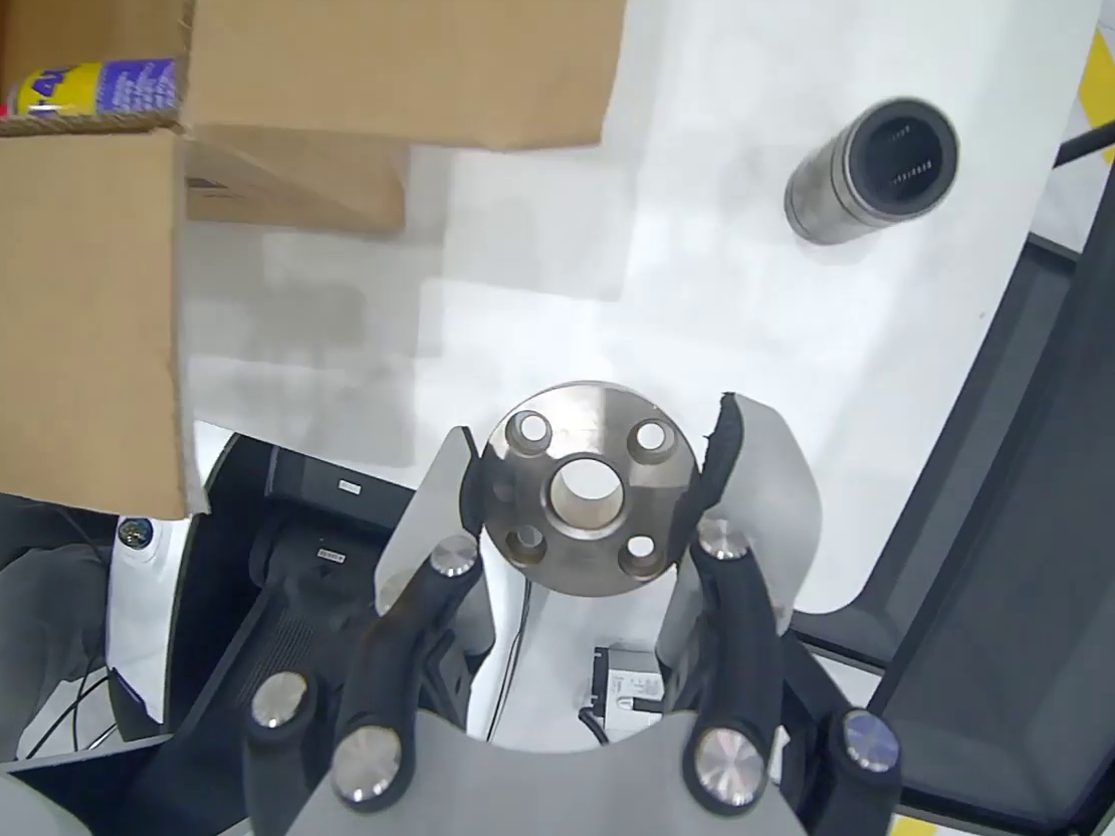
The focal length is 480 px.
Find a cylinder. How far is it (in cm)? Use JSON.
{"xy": [887, 170], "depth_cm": 21.4}
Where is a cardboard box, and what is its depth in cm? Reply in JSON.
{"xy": [324, 48], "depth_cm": 11.8}
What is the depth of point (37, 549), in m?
0.615
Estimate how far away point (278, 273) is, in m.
0.296
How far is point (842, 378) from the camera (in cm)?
28.0
